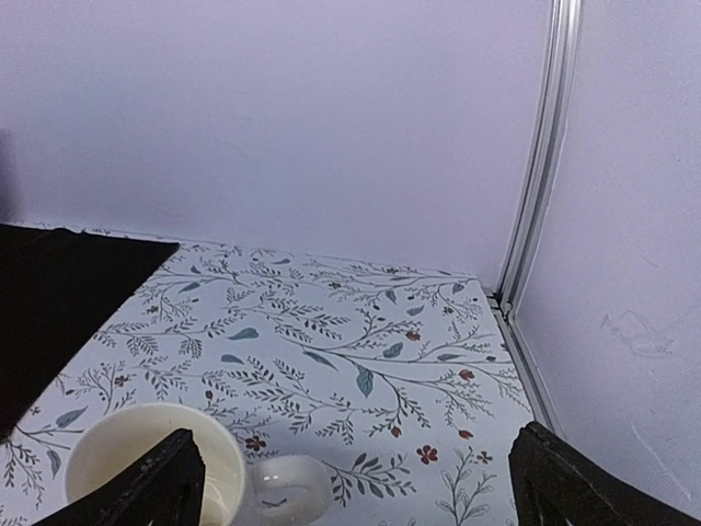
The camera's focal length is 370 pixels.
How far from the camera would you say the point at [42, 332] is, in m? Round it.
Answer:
0.30m.
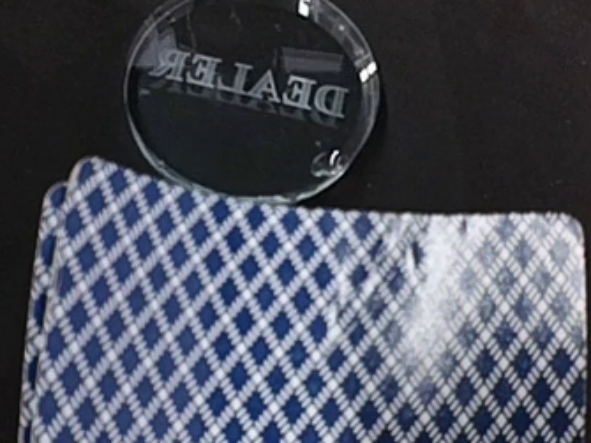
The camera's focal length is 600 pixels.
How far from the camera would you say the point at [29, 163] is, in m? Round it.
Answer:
0.12m.
